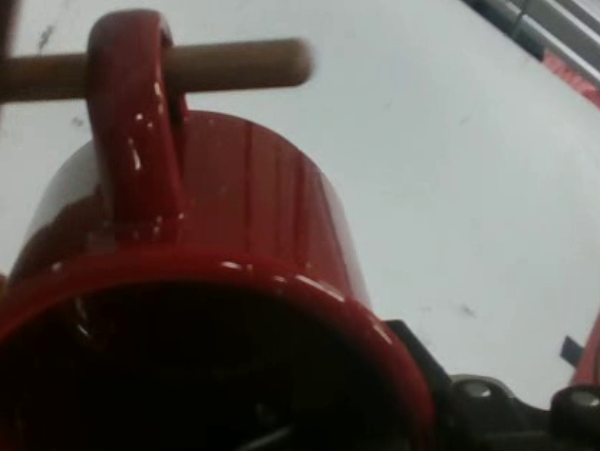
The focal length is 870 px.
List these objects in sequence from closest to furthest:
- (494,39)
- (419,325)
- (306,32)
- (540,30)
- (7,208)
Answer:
(7,208) → (419,325) → (306,32) → (494,39) → (540,30)

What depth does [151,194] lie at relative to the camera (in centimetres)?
12.3

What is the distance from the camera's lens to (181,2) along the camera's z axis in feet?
1.863

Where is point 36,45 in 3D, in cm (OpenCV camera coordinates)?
(-15.7, -10.8, 50.9)

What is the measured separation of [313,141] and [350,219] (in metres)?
0.058

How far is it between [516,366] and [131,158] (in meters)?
0.452

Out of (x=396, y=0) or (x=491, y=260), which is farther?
(x=396, y=0)

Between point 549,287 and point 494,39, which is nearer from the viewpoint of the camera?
point 549,287

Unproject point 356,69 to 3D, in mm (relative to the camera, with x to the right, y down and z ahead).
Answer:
(39, -108, 601)

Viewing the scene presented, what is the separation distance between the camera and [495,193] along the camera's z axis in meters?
0.597

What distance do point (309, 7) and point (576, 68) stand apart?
37.2cm

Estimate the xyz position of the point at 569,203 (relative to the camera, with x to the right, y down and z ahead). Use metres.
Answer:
(0.187, -0.016, 0.620)

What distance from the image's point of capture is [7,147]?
47.1cm

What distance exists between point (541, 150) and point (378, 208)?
15.5cm

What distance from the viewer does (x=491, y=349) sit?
0.535m

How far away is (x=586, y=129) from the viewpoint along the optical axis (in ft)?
2.177

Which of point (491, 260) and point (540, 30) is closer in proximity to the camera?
point (491, 260)

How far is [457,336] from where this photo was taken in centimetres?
53.0

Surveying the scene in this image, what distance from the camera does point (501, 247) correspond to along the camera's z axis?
0.577 metres

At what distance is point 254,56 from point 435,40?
1.663 feet

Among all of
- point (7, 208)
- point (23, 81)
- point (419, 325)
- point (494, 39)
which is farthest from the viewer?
point (494, 39)

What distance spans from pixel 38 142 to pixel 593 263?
1.221 feet

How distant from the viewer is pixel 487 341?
0.537 meters
